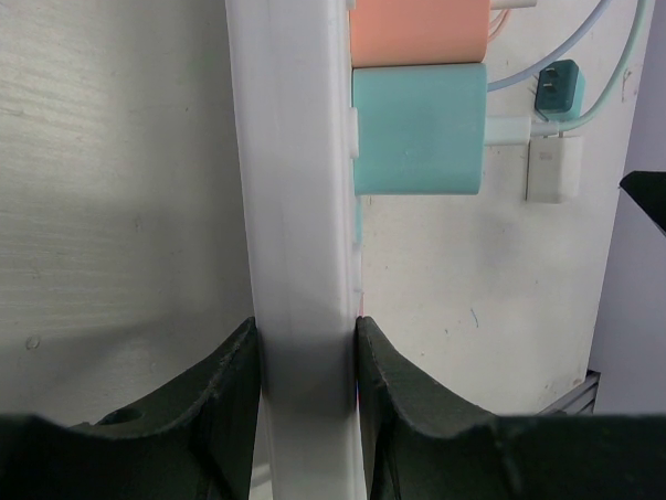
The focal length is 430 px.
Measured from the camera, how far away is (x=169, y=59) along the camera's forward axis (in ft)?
0.472

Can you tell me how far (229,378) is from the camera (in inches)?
3.65

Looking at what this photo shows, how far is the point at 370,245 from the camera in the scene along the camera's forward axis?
0.238 meters

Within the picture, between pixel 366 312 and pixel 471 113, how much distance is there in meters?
0.137

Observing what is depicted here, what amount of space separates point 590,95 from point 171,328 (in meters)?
0.511

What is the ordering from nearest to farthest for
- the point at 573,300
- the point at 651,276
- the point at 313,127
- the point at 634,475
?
the point at 634,475 → the point at 313,127 → the point at 573,300 → the point at 651,276

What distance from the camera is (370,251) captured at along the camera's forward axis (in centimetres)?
23.9

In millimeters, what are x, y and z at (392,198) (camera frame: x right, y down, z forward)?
(34, -29, 245)

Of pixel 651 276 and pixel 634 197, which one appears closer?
pixel 634 197

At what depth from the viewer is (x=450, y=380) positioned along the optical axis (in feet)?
1.088

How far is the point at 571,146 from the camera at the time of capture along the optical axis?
14.34 inches

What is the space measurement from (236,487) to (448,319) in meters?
0.244

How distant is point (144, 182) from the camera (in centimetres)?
14.4

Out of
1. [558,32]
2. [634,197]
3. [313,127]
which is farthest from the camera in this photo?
[558,32]

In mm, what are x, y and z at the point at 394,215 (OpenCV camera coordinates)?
(36, -20, 249)

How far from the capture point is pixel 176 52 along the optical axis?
145 mm

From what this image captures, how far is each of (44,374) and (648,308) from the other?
2.602 feet

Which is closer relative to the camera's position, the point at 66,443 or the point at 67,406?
the point at 66,443

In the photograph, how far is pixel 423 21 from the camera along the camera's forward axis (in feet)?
0.416

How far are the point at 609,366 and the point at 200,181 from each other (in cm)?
77.7

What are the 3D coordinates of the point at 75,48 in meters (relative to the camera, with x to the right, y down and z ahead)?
(-0.075, -0.059, 0.124)

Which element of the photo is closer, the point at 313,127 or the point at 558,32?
the point at 313,127
